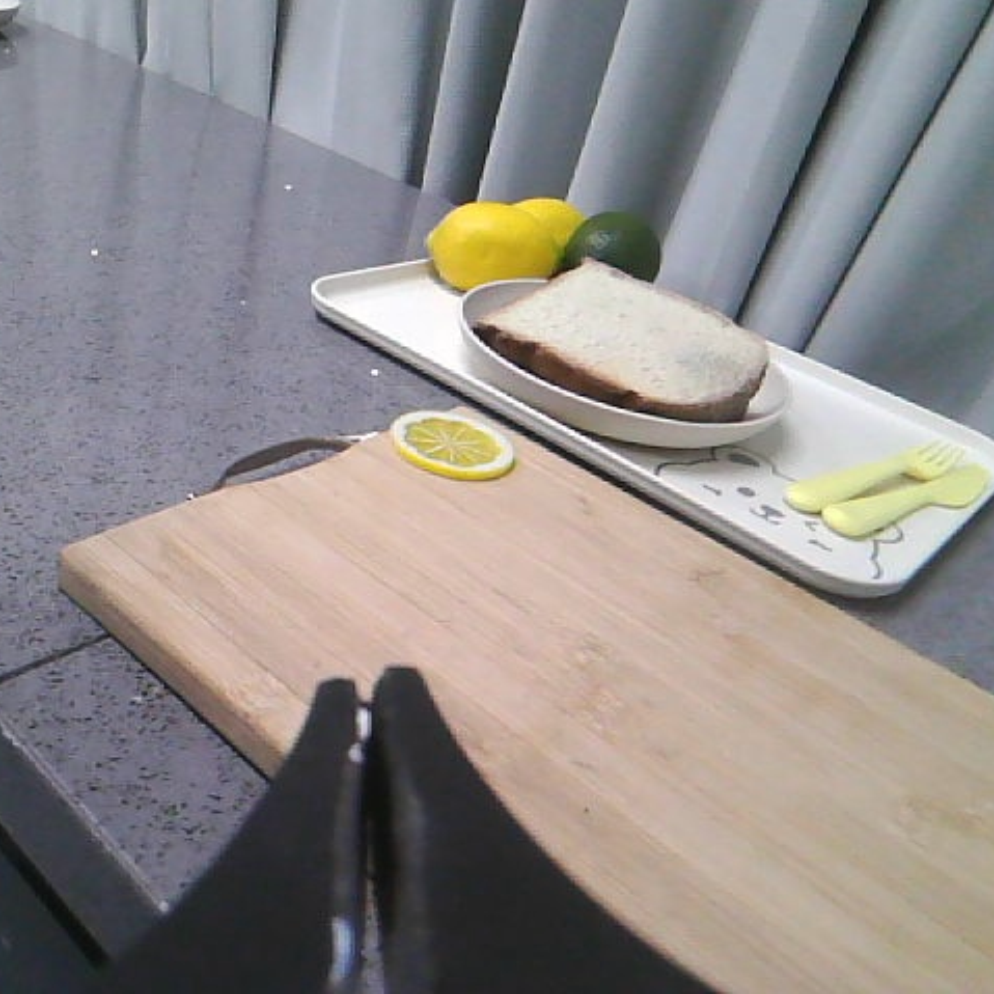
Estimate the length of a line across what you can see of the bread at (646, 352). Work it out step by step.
Real size ≈ 14.0 cm
Opposite edges: (518, 299), (752, 396)
Apparent size = √((752 - 518)² + (396 - 299)²) = 253 px
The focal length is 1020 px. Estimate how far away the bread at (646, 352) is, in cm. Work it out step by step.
Depth = focal length × real size / apparent size = 1020 × 14.0 / 253 = 56.4 cm
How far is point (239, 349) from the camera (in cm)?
57.2
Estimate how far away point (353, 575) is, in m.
0.376
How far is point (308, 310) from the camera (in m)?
0.643
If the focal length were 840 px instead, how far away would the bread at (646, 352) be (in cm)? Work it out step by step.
Depth = focal length × real size / apparent size = 840 × 14.0 / 253 = 46.5 cm
